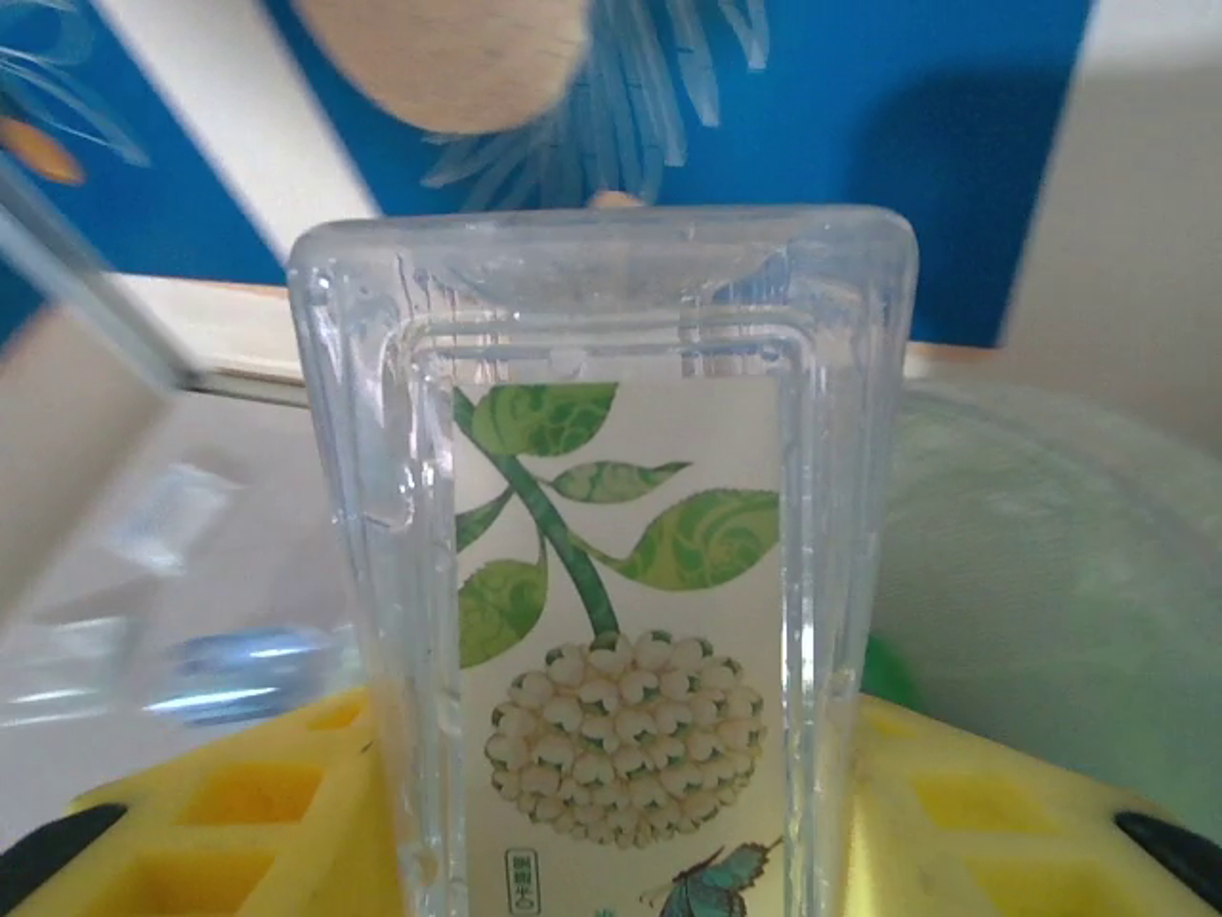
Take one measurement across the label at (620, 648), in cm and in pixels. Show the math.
Actual span ≈ 3.0 cm
Edge pixels: (461, 650), (780, 646)
Span in pixels = √((780 - 461)² + (650 - 646)²) = 319 px
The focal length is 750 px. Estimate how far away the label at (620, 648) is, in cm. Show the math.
Distance = focal length × actual span / span in pixels = 750 × 3.0 / 319 = 7.1 cm
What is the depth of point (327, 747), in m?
0.075
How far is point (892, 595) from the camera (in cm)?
30.3
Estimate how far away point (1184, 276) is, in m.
0.362
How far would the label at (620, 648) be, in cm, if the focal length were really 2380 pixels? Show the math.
Distance = focal length × actual span / span in pixels = 2380 × 3.0 / 319 = 22.4 cm
